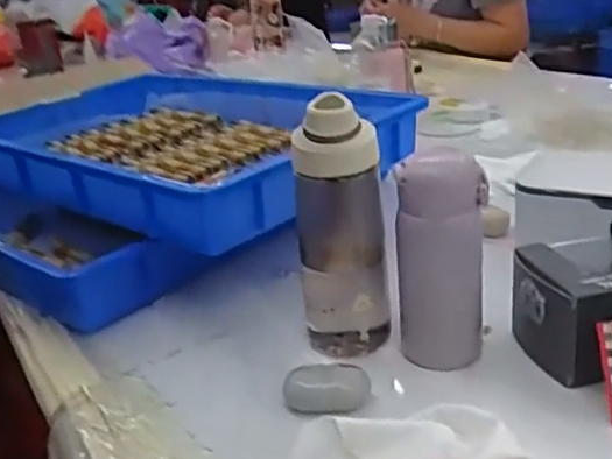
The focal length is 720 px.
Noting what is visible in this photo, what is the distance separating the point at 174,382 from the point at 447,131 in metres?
0.766

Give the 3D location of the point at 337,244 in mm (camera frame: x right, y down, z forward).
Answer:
(26, 12, 600)

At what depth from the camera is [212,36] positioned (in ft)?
6.310

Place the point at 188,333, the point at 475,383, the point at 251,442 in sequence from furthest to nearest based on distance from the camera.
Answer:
the point at 188,333
the point at 475,383
the point at 251,442

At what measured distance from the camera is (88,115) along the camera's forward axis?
1.053 metres

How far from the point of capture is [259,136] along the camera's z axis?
0.949 metres

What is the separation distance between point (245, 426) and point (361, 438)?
0.101 meters

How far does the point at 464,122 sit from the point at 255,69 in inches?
19.33

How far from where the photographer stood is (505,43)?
1797mm

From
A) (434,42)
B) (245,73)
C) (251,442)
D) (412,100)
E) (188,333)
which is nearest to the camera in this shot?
(251,442)

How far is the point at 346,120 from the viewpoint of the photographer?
0.557 meters

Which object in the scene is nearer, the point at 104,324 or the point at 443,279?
the point at 443,279

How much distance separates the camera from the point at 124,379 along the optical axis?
0.617 metres

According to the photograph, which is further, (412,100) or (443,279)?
(412,100)

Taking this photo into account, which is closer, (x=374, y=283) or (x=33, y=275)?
(x=374, y=283)

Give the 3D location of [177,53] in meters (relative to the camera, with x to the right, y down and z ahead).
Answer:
(-0.310, -0.427, 1.731)

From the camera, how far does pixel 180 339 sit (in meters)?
0.659

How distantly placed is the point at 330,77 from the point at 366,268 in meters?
0.934

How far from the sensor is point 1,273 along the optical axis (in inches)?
28.94

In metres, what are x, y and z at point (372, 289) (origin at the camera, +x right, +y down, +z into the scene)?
(0.056, 0.051, 0.613)

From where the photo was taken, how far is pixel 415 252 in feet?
1.854

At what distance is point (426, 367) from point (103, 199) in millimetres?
361

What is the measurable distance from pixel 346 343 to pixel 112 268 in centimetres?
22.9
